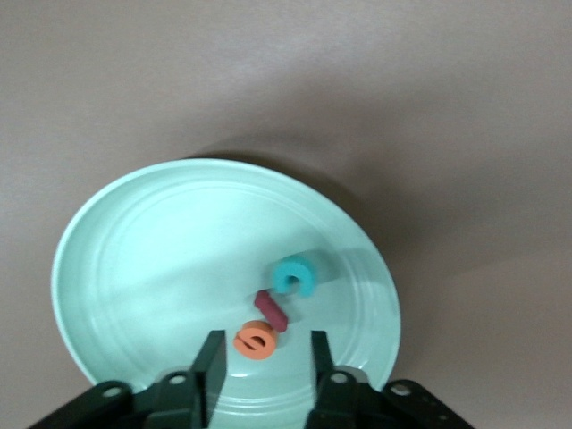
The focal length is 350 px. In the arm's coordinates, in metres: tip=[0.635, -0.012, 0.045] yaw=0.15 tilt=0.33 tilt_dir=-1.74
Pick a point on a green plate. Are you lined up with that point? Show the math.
Green plate: at (135, 267)
Going straight down, the gripper lands at: (278, 294)
Offset right in the image ≈ -0.086 m
Offset up in the image ≈ 0.015 m
Image right, in the arm's axes = (cos(yaw), sin(yaw)) = (cos(0.15), sin(0.15)) = (0.989, 0.149)
Image up, in the arm's axes = (-sin(yaw), cos(yaw)) = (-0.149, 0.989)
Move = offset right * image right + offset up * image up = -0.086 * (0.989, 0.149) + 0.015 * (-0.149, 0.989) = (-0.087, 0.002) m
Goal = tip + move = (0.635, -0.012) + (-0.087, 0.002) = (0.548, -0.010) m
Distance to move = sqrt((-0.087)^2 + 0.002^2) = 0.087 m
Lined up (within 0.02 m)? 0.087 >= 0.02, so no
